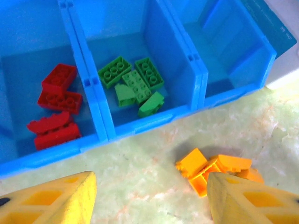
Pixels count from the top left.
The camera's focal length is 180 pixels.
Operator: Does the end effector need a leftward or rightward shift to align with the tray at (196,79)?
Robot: right
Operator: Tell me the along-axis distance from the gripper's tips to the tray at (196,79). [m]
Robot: approximately 0.189 m
